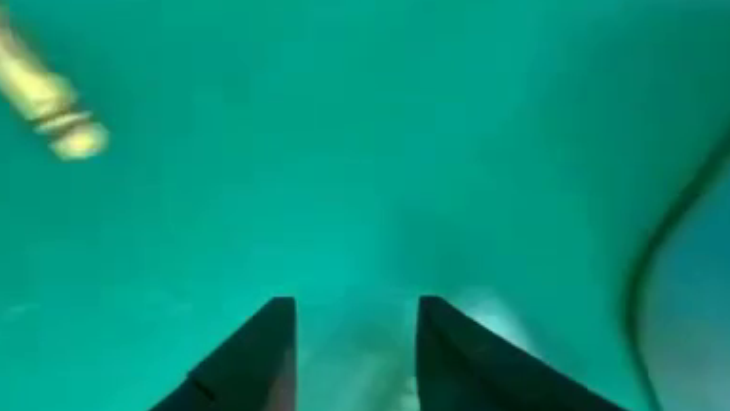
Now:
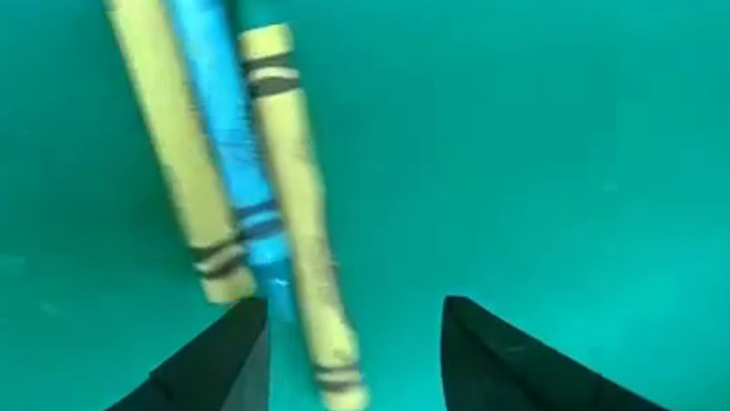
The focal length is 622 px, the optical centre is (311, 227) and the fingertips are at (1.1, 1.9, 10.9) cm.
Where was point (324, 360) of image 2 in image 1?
[40, 114]
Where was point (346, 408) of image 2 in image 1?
[77, 153]
